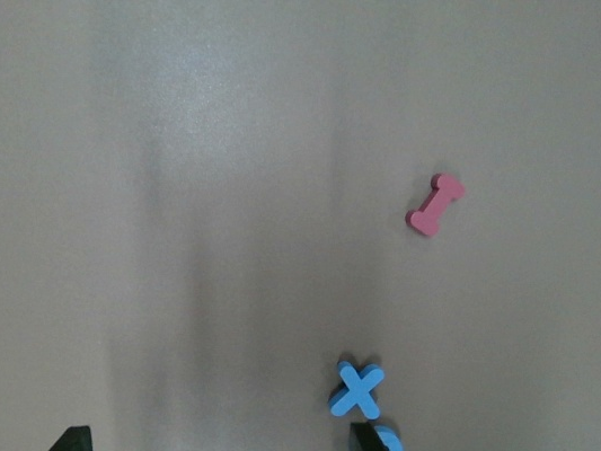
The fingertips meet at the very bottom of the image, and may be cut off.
Query: What translation of the gripper, in its own frame, lands the fingertips on the pink I-shaped letter?
Result: Right 116 mm, then up 94 mm, then forward 76 mm.
